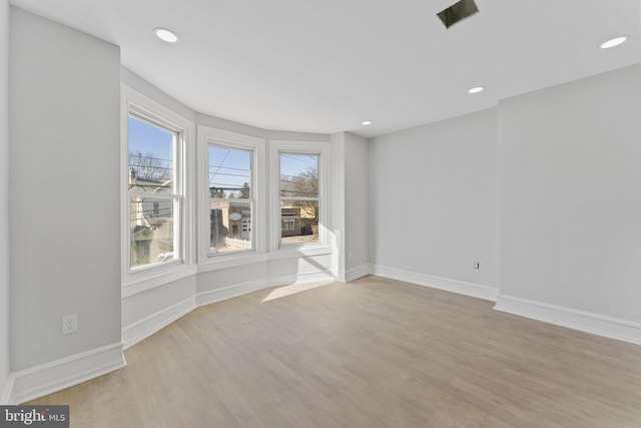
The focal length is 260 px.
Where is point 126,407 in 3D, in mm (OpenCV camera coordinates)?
(-1227, 1224, 1654)

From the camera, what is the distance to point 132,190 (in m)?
2.57

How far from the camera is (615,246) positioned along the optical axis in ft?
8.18

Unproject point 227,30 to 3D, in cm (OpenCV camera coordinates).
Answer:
(-65, -129, 184)

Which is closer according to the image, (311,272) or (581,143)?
(581,143)

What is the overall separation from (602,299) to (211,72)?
14.2ft

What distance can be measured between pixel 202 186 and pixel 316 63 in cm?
211

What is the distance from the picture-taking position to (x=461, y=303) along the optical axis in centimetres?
343

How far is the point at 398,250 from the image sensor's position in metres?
4.51

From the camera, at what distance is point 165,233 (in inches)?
118

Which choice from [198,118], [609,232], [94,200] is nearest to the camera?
[94,200]

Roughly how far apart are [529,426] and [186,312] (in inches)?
129

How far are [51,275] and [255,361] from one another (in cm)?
157

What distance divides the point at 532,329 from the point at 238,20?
379cm

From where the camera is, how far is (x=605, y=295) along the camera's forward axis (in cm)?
254

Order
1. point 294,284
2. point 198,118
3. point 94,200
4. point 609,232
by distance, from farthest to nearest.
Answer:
point 294,284
point 198,118
point 609,232
point 94,200

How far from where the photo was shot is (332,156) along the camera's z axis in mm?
4504

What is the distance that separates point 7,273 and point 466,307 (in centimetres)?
421

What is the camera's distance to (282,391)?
1806 mm

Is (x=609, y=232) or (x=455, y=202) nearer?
(x=609, y=232)

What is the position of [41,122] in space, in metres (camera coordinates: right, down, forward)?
(-1.87, -0.61, 1.75)

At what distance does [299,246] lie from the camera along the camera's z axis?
443 centimetres

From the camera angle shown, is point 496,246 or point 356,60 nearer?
point 356,60
